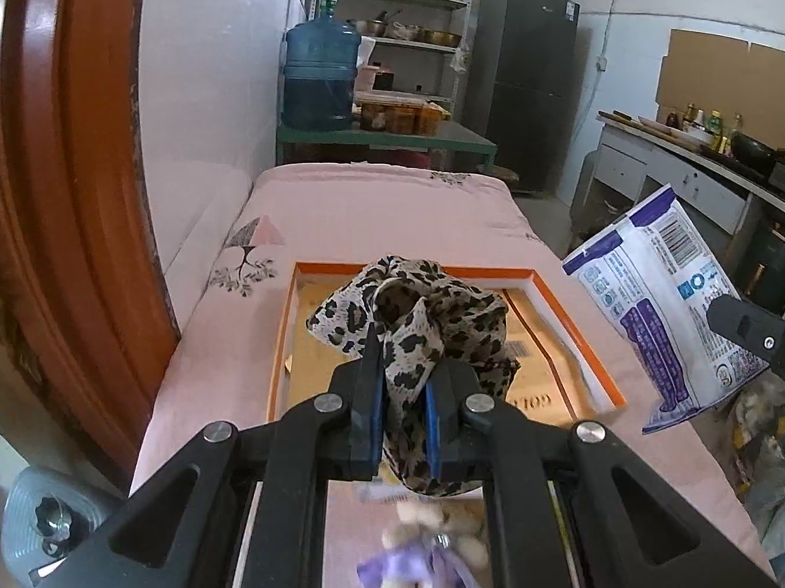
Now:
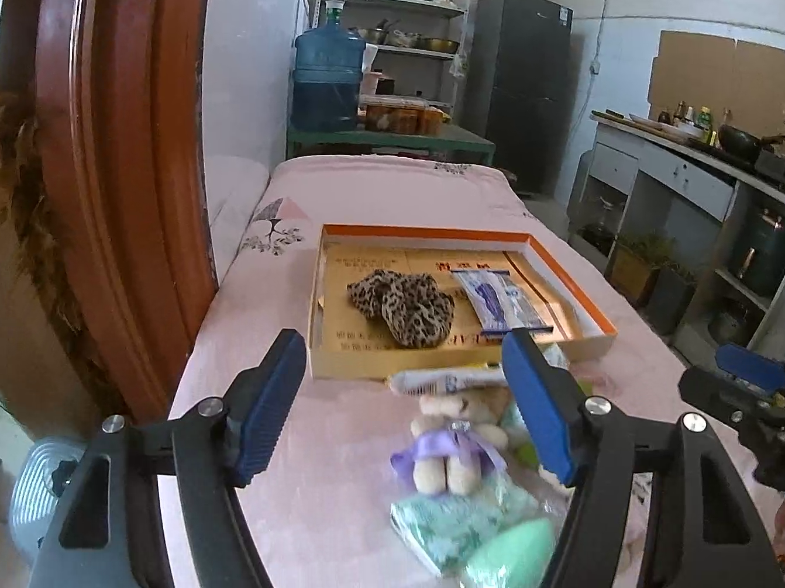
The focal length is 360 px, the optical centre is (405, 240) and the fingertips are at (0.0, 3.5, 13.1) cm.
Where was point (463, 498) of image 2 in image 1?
out of view
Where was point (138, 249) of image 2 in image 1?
[80, 312]
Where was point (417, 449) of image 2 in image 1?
[387, 565]
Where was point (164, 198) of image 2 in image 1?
[92, 252]
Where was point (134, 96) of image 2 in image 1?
[47, 126]
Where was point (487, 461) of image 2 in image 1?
[463, 587]
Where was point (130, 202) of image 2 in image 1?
[62, 261]
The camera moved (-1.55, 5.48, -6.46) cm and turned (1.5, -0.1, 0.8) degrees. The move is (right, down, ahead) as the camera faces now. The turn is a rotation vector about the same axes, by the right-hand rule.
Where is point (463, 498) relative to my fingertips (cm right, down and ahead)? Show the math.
Same point in image 1: out of view, so can't triangulate
Estimated depth ~ 16.7 cm
Right of the camera ~ 3.3 cm
Down from the camera ~ 15.0 cm
Offset = (right, down, depth) - fingertips = (3.3, 15.0, 16.7) - (0.0, 3.5, 13.1) = (3.3, 11.5, 3.6) cm
If I closed now, would that point be between the fingertips? no
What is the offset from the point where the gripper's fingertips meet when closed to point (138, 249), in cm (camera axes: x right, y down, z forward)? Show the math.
Same point in image 1: (80, 312)
Lens distortion: too large to triangulate
Estimated depth ~ 24.4 cm
Right of the camera ~ -22.7 cm
Down from the camera ~ 0.8 cm
Offset = (right, down, depth) - fingertips = (-22.7, 0.8, 24.4) - (0.0, 3.5, 13.1) = (-22.7, -2.7, 11.3) cm
If I closed now, would that point be between the fingertips? no
